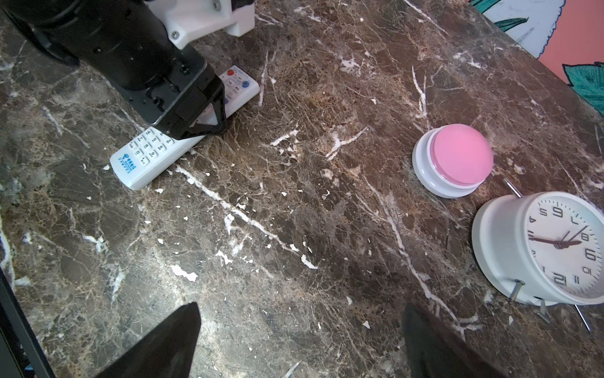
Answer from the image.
depth of pixel 511,241 = 0.212 m.
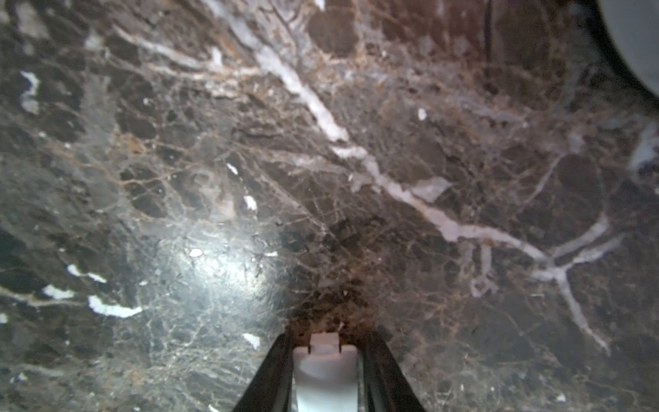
depth of pixel 229,83 = 0.077 m.
